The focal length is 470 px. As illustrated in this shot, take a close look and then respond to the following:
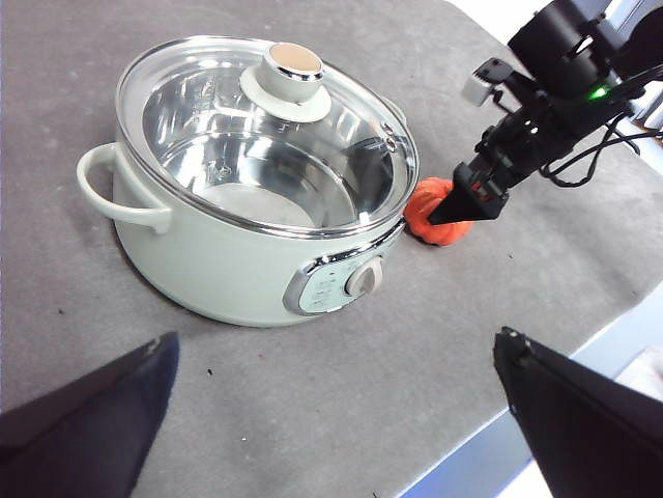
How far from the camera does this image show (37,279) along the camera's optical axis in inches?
15.10

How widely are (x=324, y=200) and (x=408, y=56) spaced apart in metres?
0.520

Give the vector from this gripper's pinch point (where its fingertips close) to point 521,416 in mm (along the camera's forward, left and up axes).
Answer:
(-13, -46, -15)

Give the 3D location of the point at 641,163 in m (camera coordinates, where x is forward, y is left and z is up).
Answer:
(0.888, -0.568, 0.162)

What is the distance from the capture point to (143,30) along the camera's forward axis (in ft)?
2.181

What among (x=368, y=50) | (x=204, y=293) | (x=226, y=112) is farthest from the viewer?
(x=368, y=50)

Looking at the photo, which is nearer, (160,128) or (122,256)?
(160,128)

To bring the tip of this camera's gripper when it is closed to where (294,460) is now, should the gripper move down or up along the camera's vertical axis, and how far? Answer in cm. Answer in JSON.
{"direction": "down", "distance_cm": 13.1}

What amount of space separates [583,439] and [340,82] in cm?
41.3

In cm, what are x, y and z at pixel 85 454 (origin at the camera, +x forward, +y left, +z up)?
(9.0, 4.8, -3.9)

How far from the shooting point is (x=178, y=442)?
33.7 cm

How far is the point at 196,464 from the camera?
1.088ft

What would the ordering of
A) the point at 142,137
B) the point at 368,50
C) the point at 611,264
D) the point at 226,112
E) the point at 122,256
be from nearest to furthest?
the point at 142,137 < the point at 122,256 < the point at 226,112 < the point at 611,264 < the point at 368,50

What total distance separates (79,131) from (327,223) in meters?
0.282

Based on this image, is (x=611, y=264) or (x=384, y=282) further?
(x=611, y=264)

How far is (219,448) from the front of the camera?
0.343m

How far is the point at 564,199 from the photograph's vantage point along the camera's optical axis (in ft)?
2.356

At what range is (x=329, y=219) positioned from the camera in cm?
49.0

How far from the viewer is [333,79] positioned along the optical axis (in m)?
0.452

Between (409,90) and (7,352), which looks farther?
(409,90)

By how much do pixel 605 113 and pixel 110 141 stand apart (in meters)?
0.482

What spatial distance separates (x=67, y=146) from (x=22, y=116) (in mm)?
62

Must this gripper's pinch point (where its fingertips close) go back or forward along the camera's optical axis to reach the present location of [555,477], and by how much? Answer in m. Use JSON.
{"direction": "back", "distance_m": 0.027}

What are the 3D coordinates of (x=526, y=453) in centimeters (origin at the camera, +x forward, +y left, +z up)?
(41.9, -16.6, -18.1)

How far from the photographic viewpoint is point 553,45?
381 millimetres

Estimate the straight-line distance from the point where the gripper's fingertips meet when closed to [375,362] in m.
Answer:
0.310

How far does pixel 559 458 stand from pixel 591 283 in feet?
1.876
